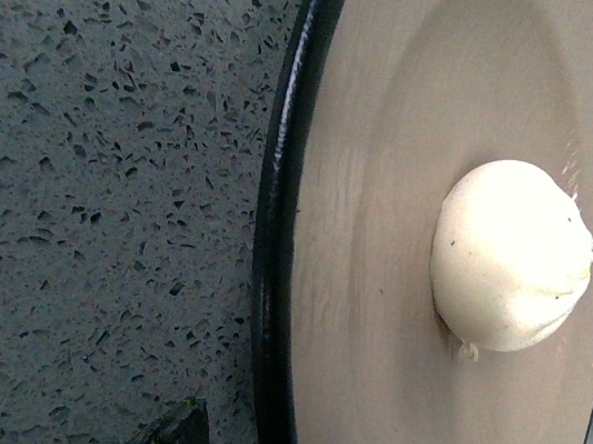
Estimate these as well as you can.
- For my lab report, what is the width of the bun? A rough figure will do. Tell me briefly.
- The physical width of the bun comes out to 5 centimetres.
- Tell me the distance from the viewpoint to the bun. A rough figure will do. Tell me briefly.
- The z-distance from the camera to the bun is 13 centimetres.
